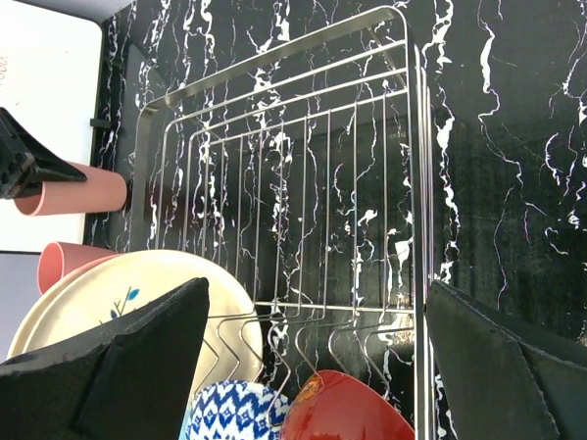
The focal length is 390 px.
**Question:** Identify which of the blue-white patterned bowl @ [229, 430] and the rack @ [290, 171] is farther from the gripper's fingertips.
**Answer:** the rack

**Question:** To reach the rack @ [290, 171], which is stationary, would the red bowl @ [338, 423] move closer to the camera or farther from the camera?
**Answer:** farther

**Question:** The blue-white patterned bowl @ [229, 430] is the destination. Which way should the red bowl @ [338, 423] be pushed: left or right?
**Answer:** left

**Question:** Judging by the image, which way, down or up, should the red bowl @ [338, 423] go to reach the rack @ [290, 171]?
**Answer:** up

